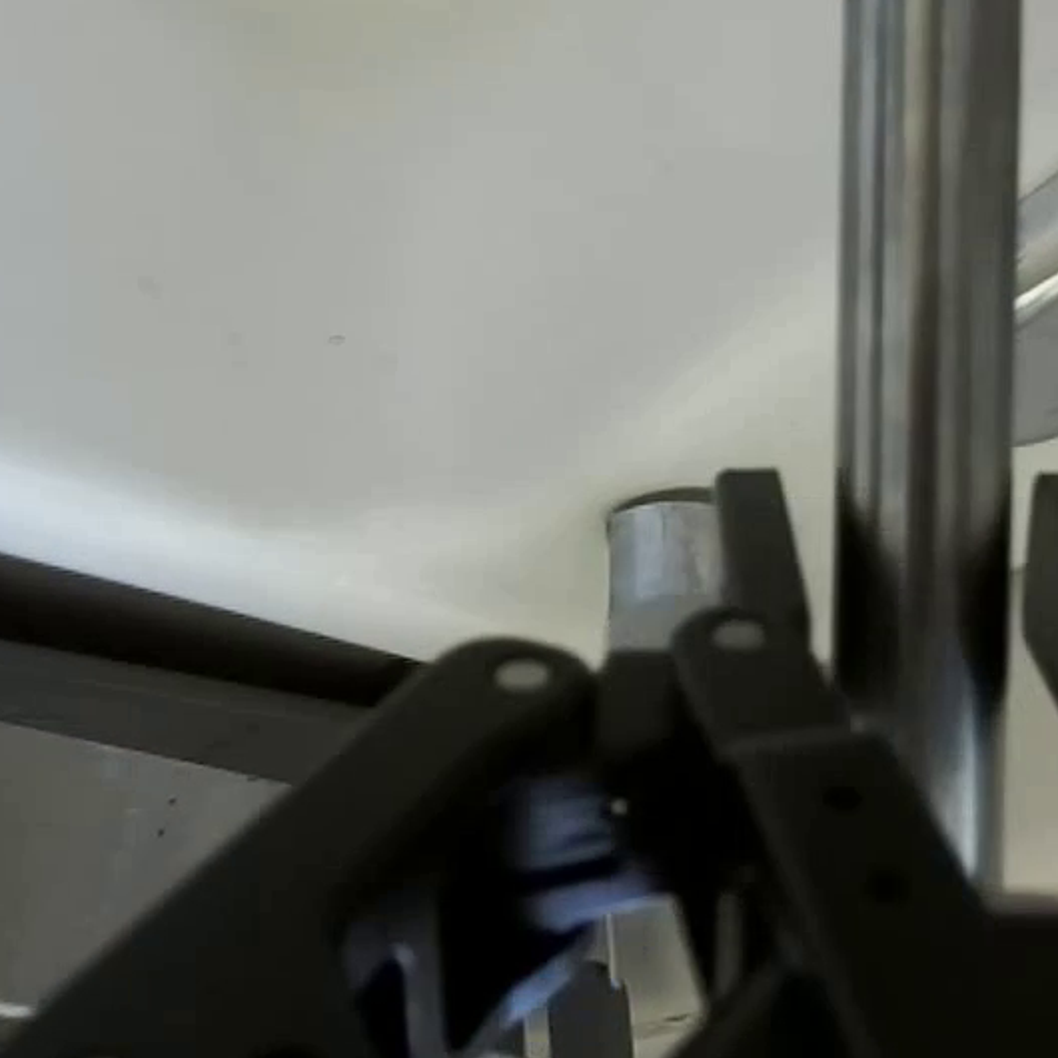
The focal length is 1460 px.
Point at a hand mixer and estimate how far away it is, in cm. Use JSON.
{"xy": [931, 268], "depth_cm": 15.8}
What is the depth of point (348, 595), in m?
0.406
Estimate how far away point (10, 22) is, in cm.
39.9
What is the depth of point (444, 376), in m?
0.401
